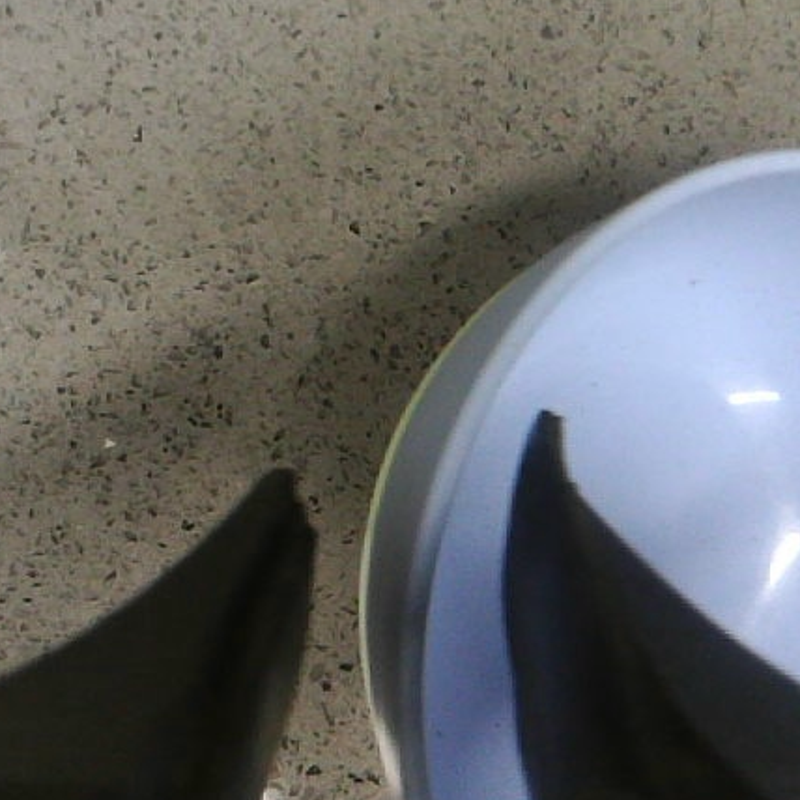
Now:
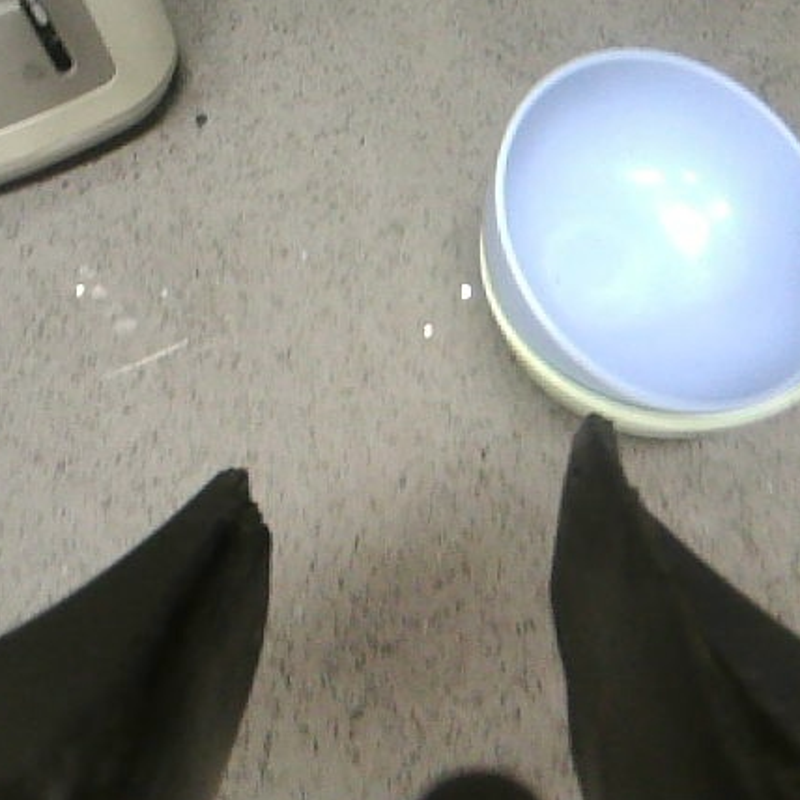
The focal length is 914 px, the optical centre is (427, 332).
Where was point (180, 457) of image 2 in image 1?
out of view
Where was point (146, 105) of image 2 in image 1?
out of view
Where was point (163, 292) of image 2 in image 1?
out of view
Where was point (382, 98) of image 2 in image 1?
[183, 38]
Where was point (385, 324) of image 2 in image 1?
hidden
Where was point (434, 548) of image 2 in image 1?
out of view
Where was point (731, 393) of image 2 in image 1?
out of view
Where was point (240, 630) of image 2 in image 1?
on the gripper
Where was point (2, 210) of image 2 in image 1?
out of view
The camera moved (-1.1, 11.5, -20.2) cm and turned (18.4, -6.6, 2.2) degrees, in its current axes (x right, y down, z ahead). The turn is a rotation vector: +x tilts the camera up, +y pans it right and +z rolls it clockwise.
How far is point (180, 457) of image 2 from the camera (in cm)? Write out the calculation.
Match in image 1: out of view, so can't triangulate
Depth ≈ 35.3 cm
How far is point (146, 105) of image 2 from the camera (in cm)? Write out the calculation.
Match in image 1: out of view, so can't triangulate
Depth ≈ 40.5 cm
